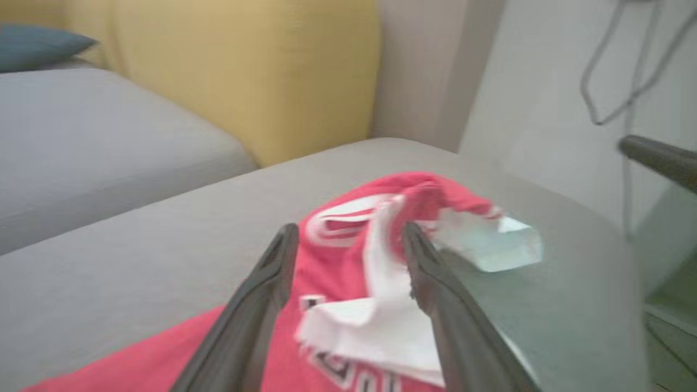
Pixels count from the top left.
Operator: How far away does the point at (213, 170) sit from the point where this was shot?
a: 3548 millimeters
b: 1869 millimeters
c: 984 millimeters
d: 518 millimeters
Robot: d
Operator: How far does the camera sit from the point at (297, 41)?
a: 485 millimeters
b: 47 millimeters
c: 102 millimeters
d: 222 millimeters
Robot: a
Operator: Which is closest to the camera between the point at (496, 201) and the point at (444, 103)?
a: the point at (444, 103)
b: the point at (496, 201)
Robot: b
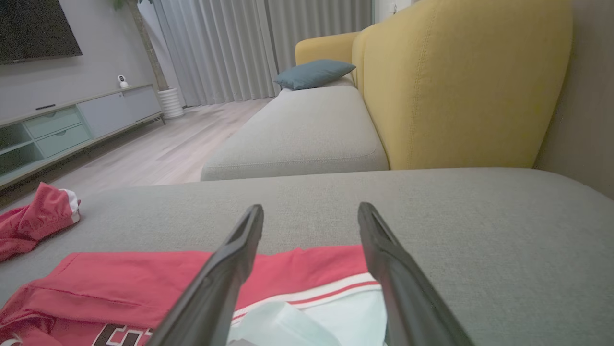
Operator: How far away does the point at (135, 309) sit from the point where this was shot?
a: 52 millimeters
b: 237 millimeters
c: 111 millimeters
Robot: b
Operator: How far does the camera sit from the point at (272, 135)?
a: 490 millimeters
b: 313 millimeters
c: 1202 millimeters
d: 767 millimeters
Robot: d
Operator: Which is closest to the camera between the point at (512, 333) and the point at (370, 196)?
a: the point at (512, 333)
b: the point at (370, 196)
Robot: a
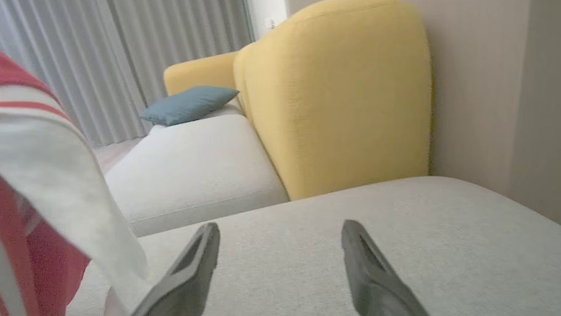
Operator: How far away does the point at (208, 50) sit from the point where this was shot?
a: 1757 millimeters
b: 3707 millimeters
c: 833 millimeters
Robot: b
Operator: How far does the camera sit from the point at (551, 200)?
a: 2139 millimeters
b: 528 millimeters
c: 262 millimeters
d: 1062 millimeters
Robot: b
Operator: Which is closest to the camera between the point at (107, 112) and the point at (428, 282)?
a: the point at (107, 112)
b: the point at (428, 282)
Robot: b
